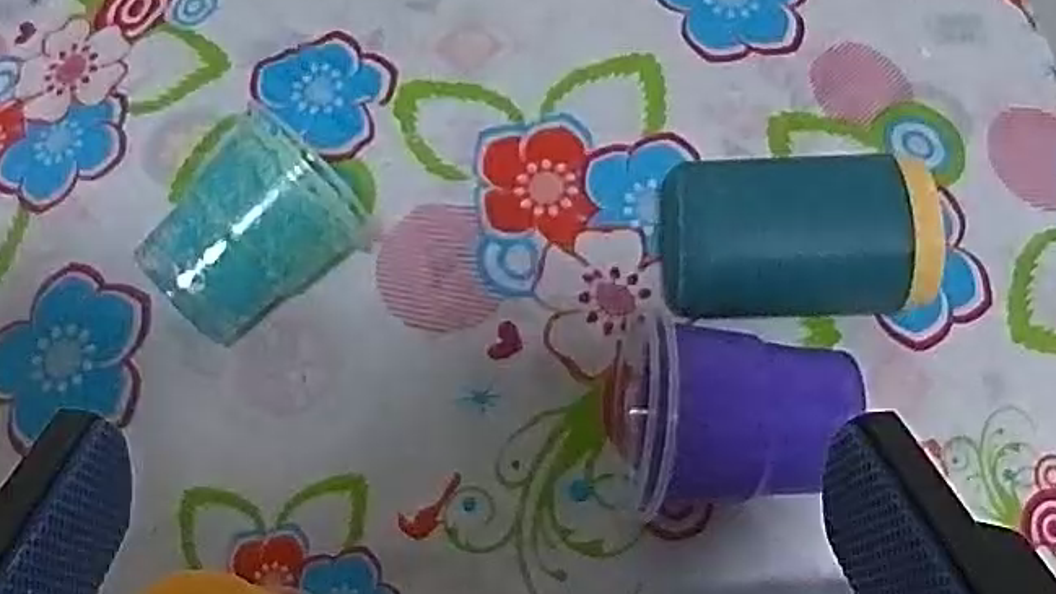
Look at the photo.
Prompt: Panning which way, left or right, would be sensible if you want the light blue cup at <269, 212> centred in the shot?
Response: left

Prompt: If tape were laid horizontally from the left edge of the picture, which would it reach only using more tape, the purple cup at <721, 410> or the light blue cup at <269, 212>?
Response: the purple cup

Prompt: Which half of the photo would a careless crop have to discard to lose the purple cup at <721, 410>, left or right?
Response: right

